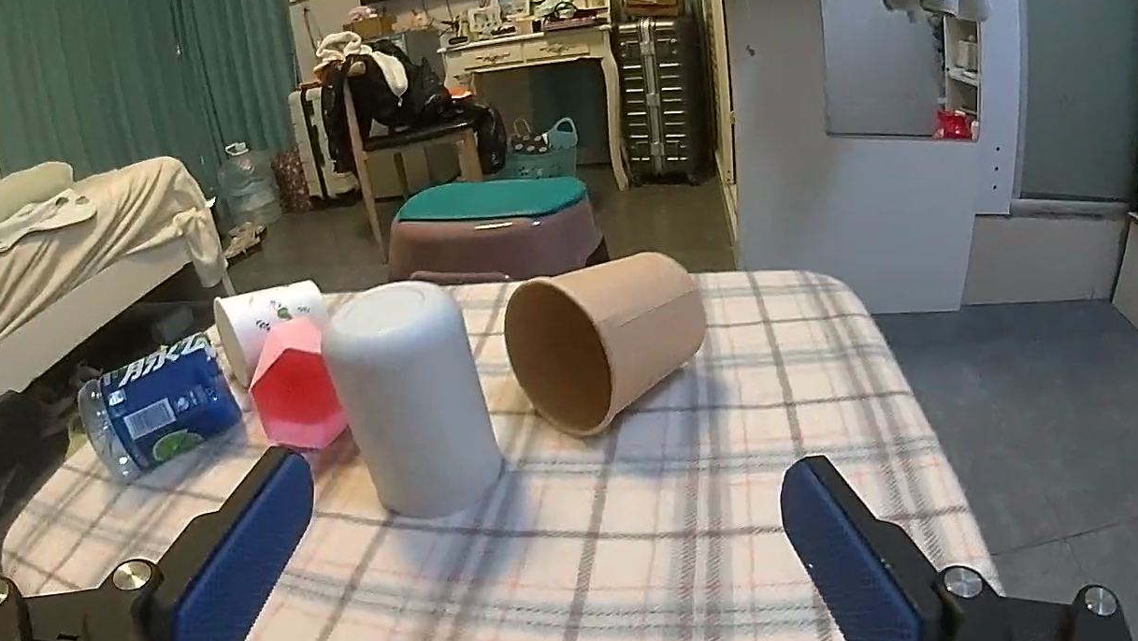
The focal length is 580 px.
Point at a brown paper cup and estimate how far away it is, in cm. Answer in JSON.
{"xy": [604, 326], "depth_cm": 27.4}
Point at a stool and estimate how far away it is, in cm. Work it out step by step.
Position in the image: (468, 229)
Edge pixels: (391, 235), (597, 226)
Span in the image = √((597 - 391)² + (235 - 226)²) = 206 px
True span ≈ 32.3 cm
Depth = focal length × true span / span in the image = 580 × 32.3 / 206 = 90.9 cm
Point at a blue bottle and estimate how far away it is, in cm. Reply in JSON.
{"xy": [167, 402], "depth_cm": 30.8}
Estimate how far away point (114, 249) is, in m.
1.298
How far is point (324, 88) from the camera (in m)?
1.854
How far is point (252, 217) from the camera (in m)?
2.712
